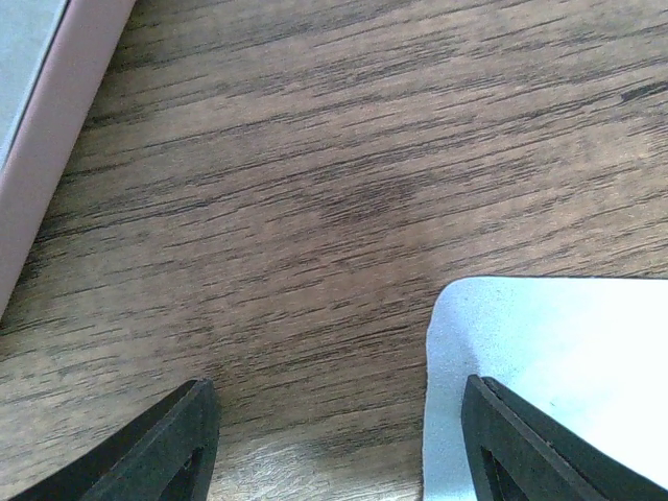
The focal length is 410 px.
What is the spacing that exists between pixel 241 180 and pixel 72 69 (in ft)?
0.126

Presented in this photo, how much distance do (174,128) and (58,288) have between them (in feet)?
0.153

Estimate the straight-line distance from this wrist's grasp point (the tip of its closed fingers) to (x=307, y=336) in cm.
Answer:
1.7

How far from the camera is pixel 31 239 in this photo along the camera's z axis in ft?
0.293

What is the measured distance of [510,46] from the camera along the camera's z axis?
0.090 meters

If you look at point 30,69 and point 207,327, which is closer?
point 30,69

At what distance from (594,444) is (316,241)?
8.3 cm

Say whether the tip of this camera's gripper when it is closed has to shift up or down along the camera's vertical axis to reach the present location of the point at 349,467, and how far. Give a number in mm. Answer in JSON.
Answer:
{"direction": "down", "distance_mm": 17}

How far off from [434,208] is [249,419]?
0.066m

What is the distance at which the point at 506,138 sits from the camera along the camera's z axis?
9.2cm

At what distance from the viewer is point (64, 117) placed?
0.270ft

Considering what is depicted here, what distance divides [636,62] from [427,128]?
4.9cm

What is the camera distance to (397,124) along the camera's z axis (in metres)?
0.092

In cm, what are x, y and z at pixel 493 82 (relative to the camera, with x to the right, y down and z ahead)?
(3.5, -3.8, 9.1)

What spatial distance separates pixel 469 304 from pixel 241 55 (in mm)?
77

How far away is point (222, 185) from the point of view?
0.093m

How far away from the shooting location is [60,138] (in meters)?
0.084

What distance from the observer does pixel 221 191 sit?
0.093 m

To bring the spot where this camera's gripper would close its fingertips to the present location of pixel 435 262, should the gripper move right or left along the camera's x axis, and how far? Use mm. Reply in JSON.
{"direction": "right", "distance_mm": 22}

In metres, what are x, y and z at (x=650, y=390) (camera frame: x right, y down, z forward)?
(0.075, 0.033, 0.097)

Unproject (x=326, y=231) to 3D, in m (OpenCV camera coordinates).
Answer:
(-0.003, -0.005, 0.094)

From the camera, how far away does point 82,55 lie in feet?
0.262

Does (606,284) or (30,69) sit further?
(606,284)

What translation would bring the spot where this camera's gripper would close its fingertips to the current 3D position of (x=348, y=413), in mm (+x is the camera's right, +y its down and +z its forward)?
(2, 4, 3)
